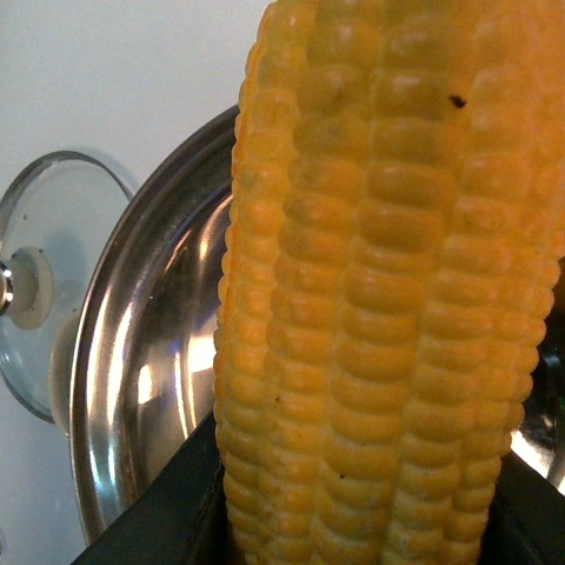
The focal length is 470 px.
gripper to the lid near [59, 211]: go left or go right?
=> left
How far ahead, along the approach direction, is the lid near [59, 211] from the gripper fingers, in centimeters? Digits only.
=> 30.1
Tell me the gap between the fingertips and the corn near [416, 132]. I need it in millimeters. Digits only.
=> 61
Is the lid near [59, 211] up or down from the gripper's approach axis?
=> down
